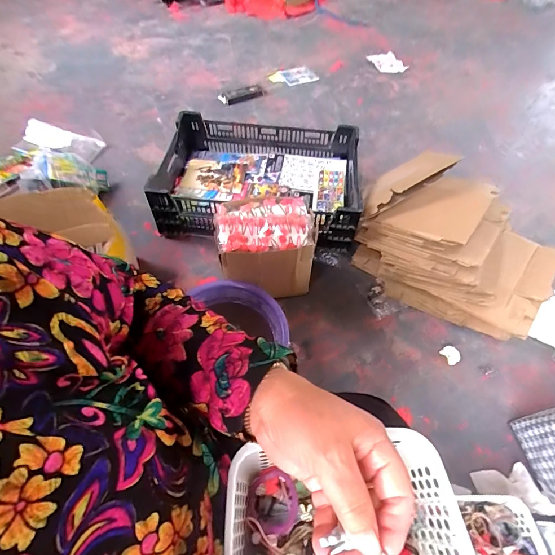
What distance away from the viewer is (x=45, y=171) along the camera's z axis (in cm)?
107.7

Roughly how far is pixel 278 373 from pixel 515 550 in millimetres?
684

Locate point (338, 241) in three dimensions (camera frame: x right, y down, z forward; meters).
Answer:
(0.184, -0.109, 1.036)

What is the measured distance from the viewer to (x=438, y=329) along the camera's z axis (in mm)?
938

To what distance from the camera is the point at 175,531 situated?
214 mm

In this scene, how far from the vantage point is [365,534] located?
7.64 inches

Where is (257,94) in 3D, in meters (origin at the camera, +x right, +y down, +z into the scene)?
(-0.089, -0.811, 1.525)

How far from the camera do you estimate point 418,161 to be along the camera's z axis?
1.05 metres

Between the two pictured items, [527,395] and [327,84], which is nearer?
[527,395]

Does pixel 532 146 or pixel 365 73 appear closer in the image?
pixel 532 146

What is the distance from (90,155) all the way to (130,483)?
1.45 m

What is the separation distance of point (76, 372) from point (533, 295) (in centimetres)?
109.0

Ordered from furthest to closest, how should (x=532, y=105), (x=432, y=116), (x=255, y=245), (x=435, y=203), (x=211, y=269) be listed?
(x=532, y=105) > (x=432, y=116) > (x=211, y=269) > (x=435, y=203) > (x=255, y=245)

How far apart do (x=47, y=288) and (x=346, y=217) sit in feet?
2.80

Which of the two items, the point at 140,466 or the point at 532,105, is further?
the point at 532,105

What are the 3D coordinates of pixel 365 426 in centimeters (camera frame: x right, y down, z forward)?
(5.8, 9.7, 22.5)

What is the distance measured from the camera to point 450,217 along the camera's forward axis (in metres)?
0.93

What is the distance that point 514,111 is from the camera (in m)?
1.56

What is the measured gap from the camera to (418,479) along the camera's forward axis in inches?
13.32

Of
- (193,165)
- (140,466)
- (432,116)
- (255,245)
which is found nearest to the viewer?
(140,466)

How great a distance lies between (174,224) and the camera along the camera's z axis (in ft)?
3.48

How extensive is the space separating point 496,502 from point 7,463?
80.8 cm

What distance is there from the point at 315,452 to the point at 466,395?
80.3cm
